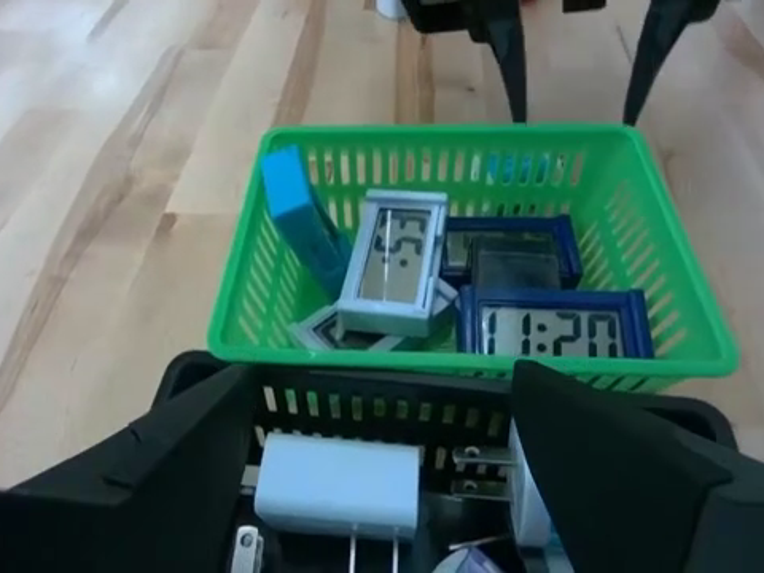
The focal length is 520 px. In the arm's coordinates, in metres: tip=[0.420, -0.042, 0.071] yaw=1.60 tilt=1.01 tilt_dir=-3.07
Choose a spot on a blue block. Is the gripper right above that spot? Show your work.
Blue block: pixel (322, 247)
Where the gripper would land: (385, 462)
Gap right in the image ≈ -0.020 m
Gap up in the image ≈ 0.084 m
Image right, in the arm's axes = (cos(yaw), sin(yaw)) = (cos(1.60), sin(1.60)) = (-0.029, 1.000)
Image up, in the arm's axes = (-sin(yaw), cos(yaw)) = (-1.000, -0.029)
Move = gap right · image right + gap up · image up = -0.020 · (-0.029, 1.000) + 0.084 · (-1.000, -0.029) = (-0.083, -0.022) m
New position = tip + move = (0.420, -0.042) + (-0.083, -0.022) = (0.337, -0.064) m
Distance to move = √((-0.083)² + (-0.022)²) = 0.086 m
Lined up (within 0.02 m)? 0.086 ≥ 0.02, so no
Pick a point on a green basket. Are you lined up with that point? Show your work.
Green basket: pixel (537, 169)
Where the gripper would land: (385, 462)
Gap right in the image ≈ 0.071 m
Gap up in the image ≈ 0.124 m
Image right, in the arm's axes = (cos(yaw), sin(yaw)) = (cos(1.60), sin(1.60)) = (-0.029, 1.000)
Image up, in the arm's axes = (-sin(yaw), cos(yaw)) = (-1.000, -0.029)
Move = gap right · image right + gap up · image up = 0.071 · (-0.029, 1.000) + 0.124 · (-1.000, -0.029) = (-0.126, 0.067) m
New position = tip + move = (0.420, -0.042) + (-0.126, 0.067) = (0.294, 0.025) m
Distance to move = √((-0.126)² + 0.067²) = 0.143 m
Lined up (within 0.02 m)? 0.143 ≥ 0.02, so no
